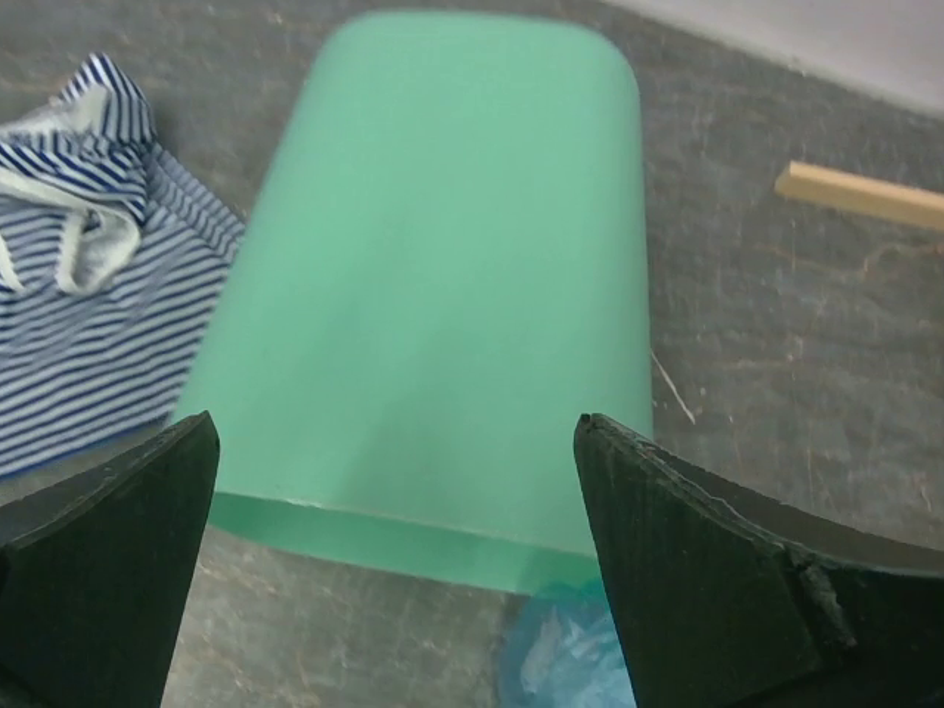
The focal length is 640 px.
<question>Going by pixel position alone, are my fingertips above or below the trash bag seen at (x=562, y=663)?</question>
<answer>Above.</answer>
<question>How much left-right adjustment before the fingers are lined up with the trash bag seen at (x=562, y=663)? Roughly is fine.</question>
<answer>Right 8 centimetres.</answer>
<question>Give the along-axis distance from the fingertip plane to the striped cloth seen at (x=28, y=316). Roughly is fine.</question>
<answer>Roughly 24 centimetres.</answer>
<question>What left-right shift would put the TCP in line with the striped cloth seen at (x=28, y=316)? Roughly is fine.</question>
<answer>Left 27 centimetres.</answer>
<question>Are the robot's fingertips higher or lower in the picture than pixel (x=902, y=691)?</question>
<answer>Higher.</answer>
